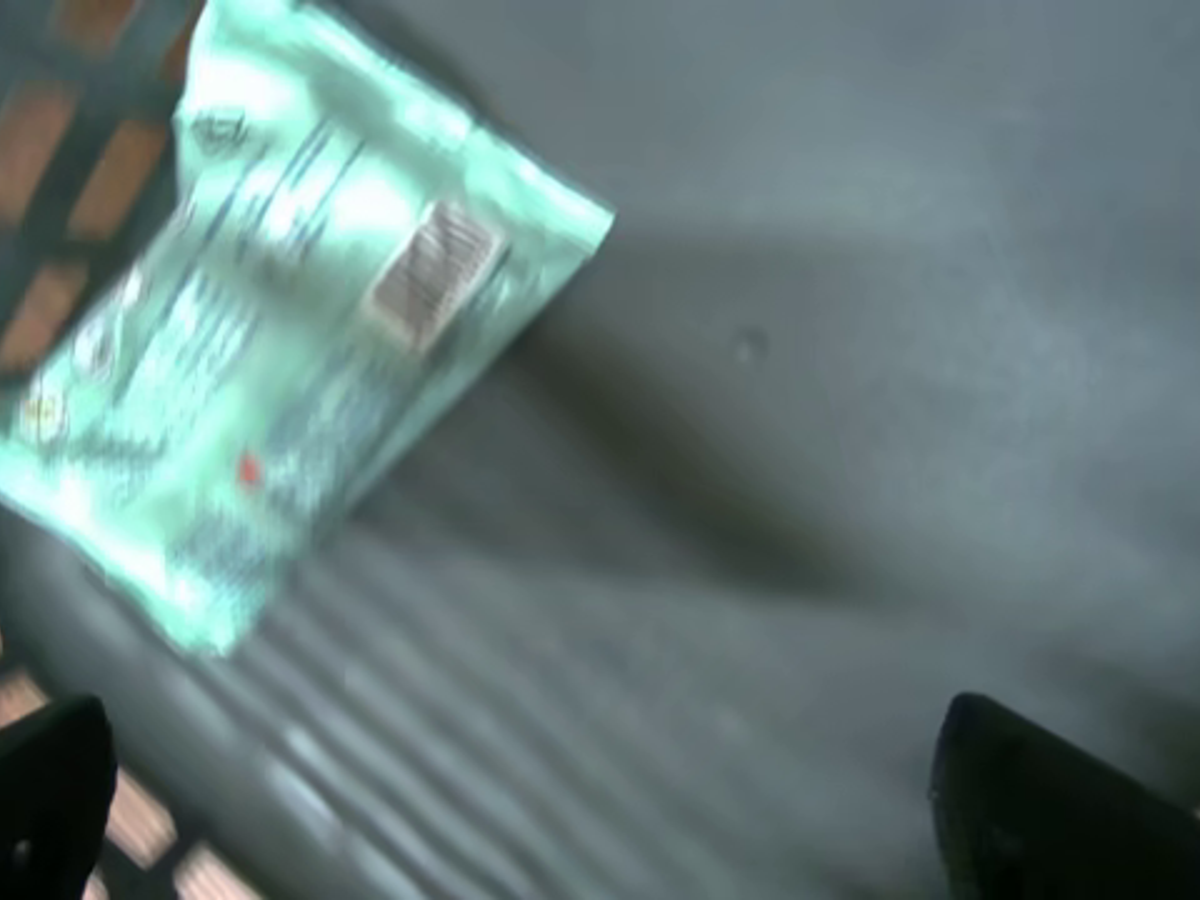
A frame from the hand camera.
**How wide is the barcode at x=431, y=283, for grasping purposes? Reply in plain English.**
About 1.5 cm.

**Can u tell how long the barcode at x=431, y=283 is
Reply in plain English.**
It's about 2.6 cm long.

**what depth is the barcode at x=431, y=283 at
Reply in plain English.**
I'd say 15.4 cm.

